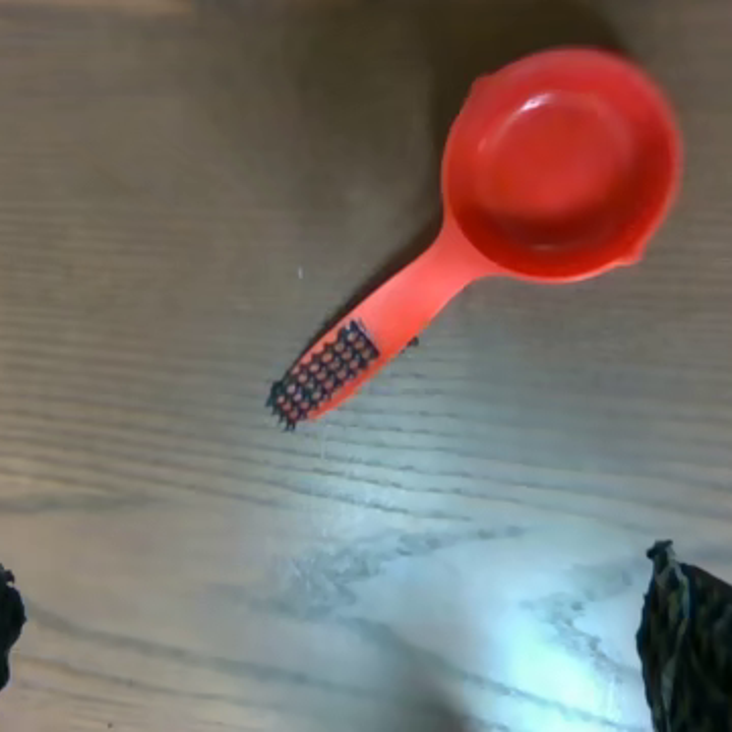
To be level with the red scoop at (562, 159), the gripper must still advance 5.6 inches.
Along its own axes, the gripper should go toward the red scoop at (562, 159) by 2.8 inches to the right and 1.6 inches up.
